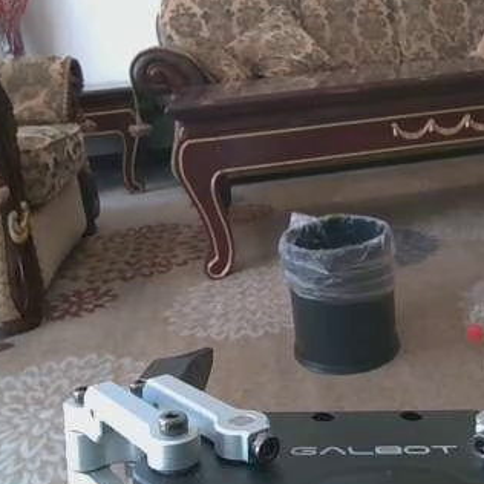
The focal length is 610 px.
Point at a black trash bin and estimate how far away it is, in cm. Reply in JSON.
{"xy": [339, 258], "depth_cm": 112.3}
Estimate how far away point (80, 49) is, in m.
3.44
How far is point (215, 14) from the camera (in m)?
3.22
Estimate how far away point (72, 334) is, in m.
1.49
